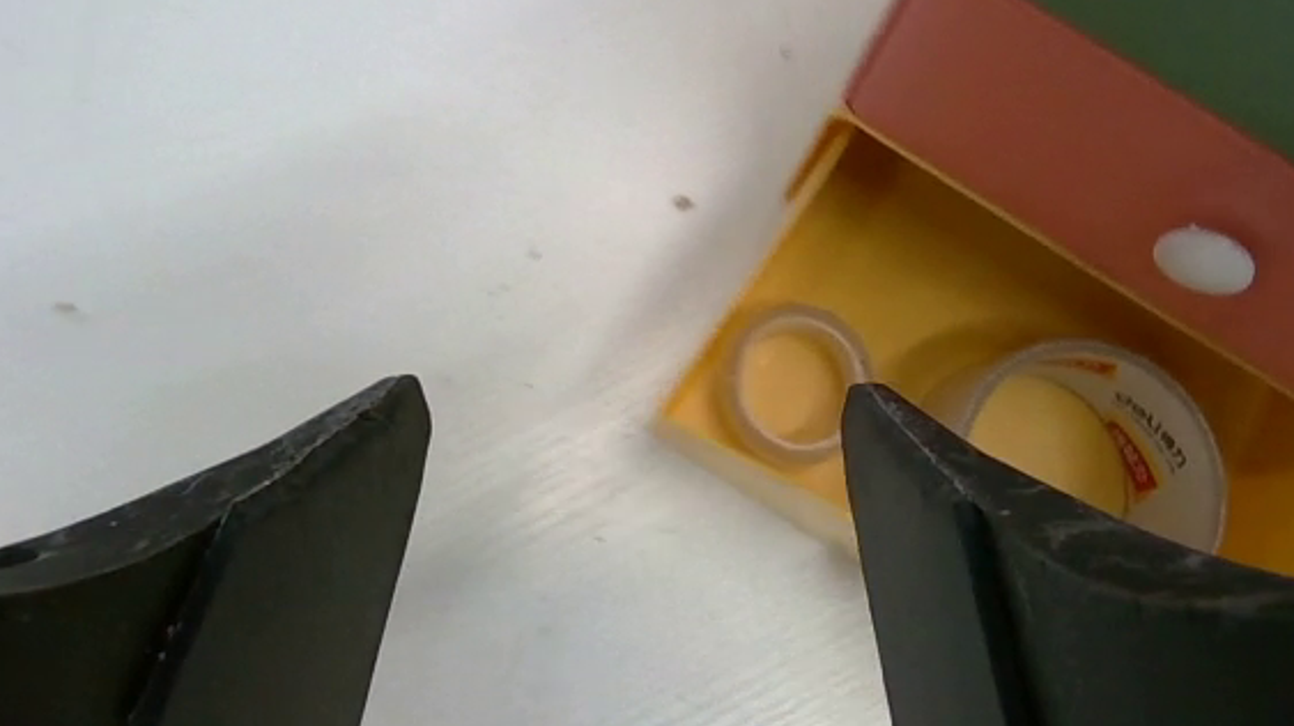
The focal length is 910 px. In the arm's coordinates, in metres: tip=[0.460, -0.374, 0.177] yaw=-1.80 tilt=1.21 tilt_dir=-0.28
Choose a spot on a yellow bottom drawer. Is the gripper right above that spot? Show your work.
Yellow bottom drawer: at (888, 246)
Spot straight below the gripper: (586, 497)
Offset right in the image ≈ 0.104 m
Offset up in the image ≈ 0.088 m
Image right, in the arm's axes = (cos(yaw), sin(yaw)) = (cos(-1.80), sin(-1.80)) = (-0.227, -0.974)
Image up, in the arm's axes = (-sin(yaw), cos(yaw)) = (0.974, -0.227)
Move = offset right * image right + offset up * image up = 0.104 * (-0.227, -0.974) + 0.088 * (0.974, -0.227) = (0.062, -0.121) m
Goal = tip + move = (0.460, -0.374) + (0.062, -0.121) = (0.522, -0.495) m
Length of the move = sqrt(0.062^2 + (-0.121)^2) = 0.136 m
Lined up (within 0.02 m)? 0.136 >= 0.02, so no
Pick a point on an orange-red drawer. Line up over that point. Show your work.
Orange-red drawer: at (1044, 125)
Spot straight below the gripper: (586, 497)
Offset right in the image ≈ 0.097 m
Offset up in the image ≈ 0.073 m
Image right, in the arm's axes = (cos(yaw), sin(yaw)) = (cos(-1.80), sin(-1.80)) = (-0.227, -0.974)
Image up, in the arm's axes = (-sin(yaw), cos(yaw)) = (0.974, -0.227)
Move = offset right * image right + offset up * image up = 0.097 * (-0.227, -0.974) + 0.073 * (0.974, -0.227) = (0.049, -0.111) m
Goal = tip + move = (0.460, -0.374) + (0.049, -0.111) = (0.509, -0.485) m
Length of the move = sqrt(0.049^2 + (-0.111)^2) = 0.121 m
Lined up before moving (within 0.02 m)? 0.121 >= 0.02, so no
